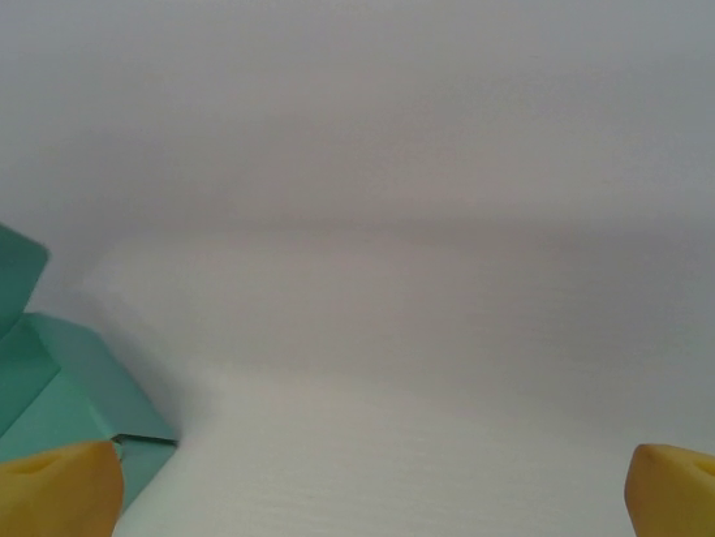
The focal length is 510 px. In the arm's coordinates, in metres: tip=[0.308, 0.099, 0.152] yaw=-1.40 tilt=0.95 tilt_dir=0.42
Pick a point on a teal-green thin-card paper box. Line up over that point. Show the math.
Teal-green thin-card paper box: at (41, 385)
Going straight down, the gripper lands at: (487, 490)
Error right in the picture ≈ -0.249 m
Error up in the picture ≈ 0.061 m
Picture right, in the arm's axes = (cos(yaw), sin(yaw)) = (cos(-1.40), sin(-1.40)) = (0.170, -0.985)
Picture up, in the arm's axes = (-sin(yaw), cos(yaw)) = (0.985, 0.170)
Move = error right × picture right + error up × picture up = -0.249 × (0.170, -0.985) + 0.061 × (0.985, 0.170) = (0.018, 0.256) m
Goal = tip + move = (0.308, 0.099) + (0.018, 0.256) = (0.326, 0.355) m
Length of the move = √(0.018² + 0.256²) = 0.257 m
Lined up before the move (within 0.02 m)? 0.257 ≥ 0.02, so no
